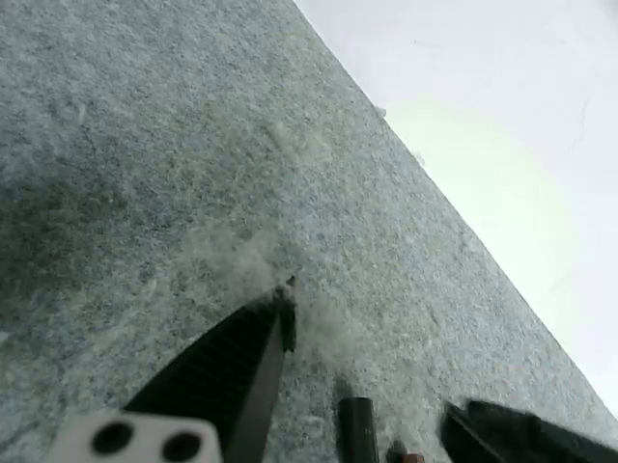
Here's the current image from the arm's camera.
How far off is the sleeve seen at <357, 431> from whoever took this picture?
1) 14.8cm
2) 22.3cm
2
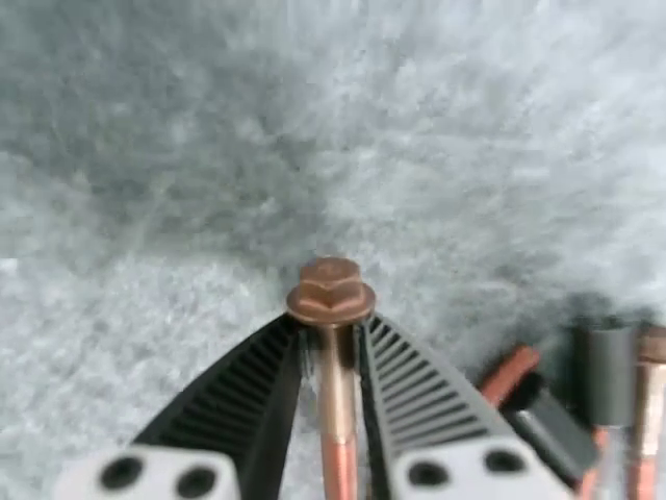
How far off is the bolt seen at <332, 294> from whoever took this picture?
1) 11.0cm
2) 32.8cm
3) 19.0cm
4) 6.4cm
1
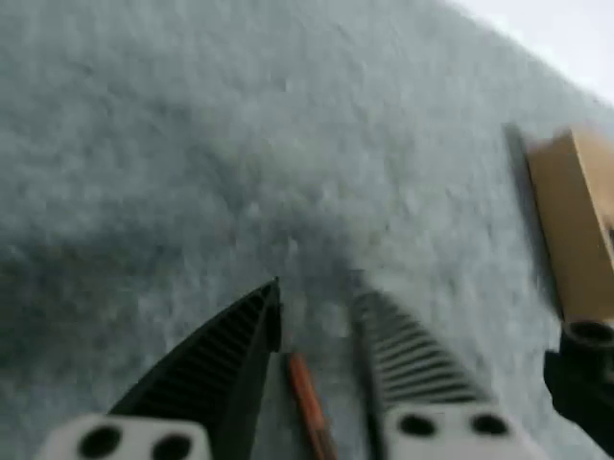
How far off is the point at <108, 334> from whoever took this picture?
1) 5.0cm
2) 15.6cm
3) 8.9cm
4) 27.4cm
2
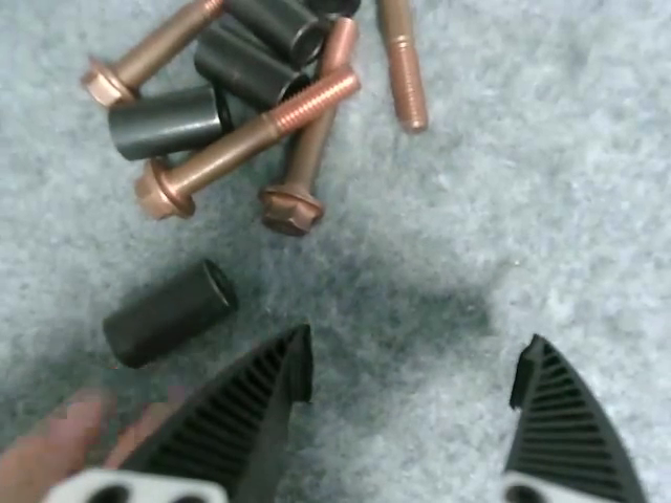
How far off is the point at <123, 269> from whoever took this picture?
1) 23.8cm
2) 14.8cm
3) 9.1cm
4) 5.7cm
2
